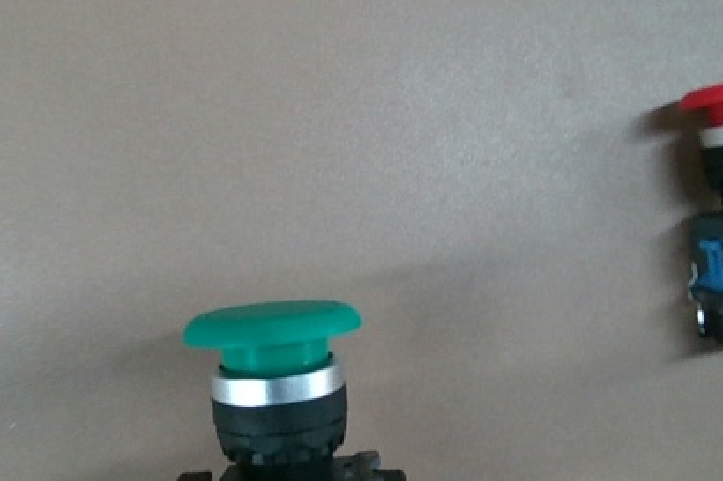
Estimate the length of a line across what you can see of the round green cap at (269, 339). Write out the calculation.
Real size: about 3.1 cm
Edges: (188, 343), (334, 336)
Size in pixels = sqrt((334 - 188)^2 + (343 - 336)^2) = 146 px
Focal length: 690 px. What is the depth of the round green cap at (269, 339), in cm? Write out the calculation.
Distance from the camera = focal length * real size / size in pixels = 690 * 3.1 / 146 = 14.7 cm
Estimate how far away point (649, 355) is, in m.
0.216
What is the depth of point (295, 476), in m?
0.139
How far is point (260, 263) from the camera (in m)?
0.216
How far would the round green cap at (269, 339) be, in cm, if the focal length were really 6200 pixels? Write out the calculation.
Distance from the camera = focal length * real size / size in pixels = 6200 * 3.1 / 146 = 131.6 cm
